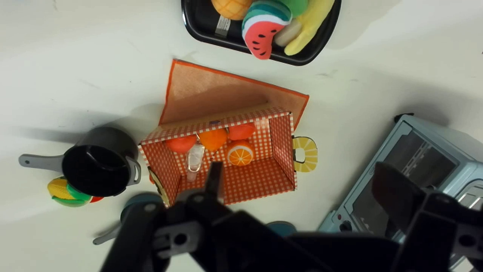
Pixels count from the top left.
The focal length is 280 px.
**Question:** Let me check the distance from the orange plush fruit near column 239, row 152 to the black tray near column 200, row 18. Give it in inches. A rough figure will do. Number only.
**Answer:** 10

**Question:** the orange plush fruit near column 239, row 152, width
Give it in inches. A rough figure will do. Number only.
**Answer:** 2

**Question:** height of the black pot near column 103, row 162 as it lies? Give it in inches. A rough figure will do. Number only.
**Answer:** 3

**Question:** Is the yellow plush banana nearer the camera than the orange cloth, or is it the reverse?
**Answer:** yellow plush banana

